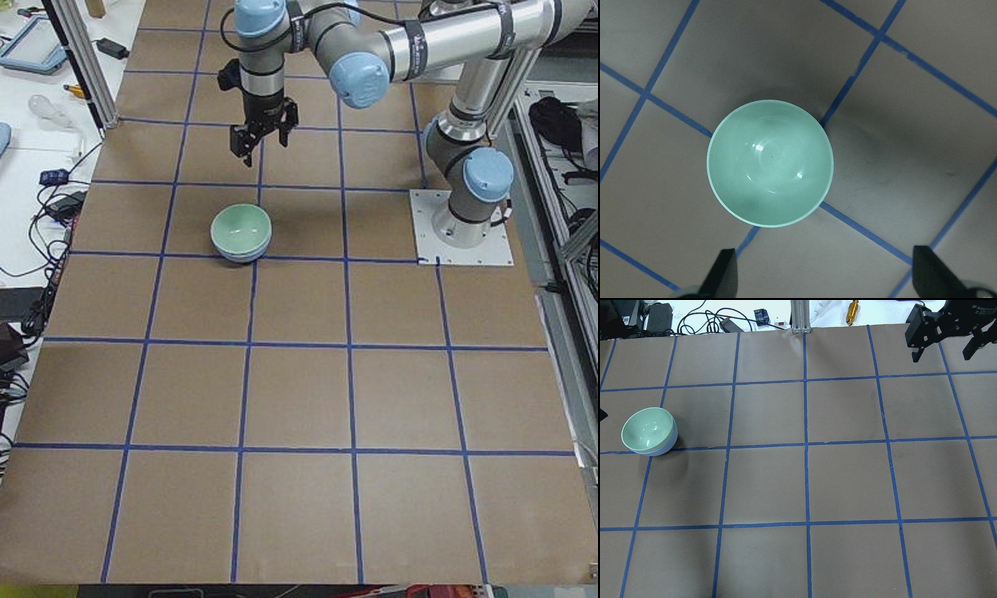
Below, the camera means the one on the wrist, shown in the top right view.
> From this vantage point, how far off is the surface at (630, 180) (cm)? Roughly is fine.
42
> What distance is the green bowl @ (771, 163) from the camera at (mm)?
383
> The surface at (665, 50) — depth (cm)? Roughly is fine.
38
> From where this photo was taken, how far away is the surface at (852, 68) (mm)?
375
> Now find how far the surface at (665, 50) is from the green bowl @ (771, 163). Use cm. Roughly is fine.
20
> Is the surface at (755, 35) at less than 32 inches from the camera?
yes
